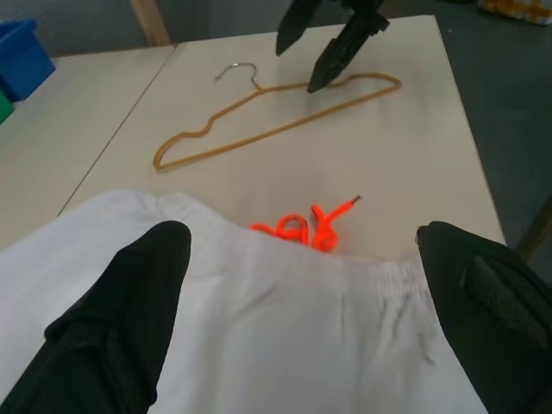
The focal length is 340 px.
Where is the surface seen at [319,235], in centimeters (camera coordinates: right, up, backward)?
(3.2, -2.1, -25.0)

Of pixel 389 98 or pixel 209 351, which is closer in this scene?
pixel 209 351

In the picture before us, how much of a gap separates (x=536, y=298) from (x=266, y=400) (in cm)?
15.6

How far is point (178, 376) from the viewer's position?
19.5 cm

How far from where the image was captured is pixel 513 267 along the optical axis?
67mm

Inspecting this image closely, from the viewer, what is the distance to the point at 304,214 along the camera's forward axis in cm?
27.8

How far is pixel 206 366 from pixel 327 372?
0.069 m

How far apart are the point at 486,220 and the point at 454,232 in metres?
0.195

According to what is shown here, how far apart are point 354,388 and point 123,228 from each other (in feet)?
0.676

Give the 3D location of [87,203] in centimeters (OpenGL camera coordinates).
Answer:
(-16.1, 0.3, -28.9)

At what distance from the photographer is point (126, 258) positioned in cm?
7.6

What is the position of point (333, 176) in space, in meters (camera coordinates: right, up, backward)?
(0.050, 0.028, -0.302)

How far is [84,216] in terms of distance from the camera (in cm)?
28.3

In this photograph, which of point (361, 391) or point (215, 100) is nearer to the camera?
point (361, 391)

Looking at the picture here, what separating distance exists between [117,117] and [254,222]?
29.8 cm

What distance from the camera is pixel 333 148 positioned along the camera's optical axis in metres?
0.326

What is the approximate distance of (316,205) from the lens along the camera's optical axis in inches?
11.12

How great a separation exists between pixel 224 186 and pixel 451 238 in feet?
0.836

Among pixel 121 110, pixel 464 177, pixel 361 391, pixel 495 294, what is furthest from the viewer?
pixel 121 110

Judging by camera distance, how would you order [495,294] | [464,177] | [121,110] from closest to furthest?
[495,294] → [464,177] → [121,110]

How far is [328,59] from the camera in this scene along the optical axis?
1.072 ft

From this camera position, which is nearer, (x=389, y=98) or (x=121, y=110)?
(x=389, y=98)

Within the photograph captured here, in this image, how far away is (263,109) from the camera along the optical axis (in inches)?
15.47
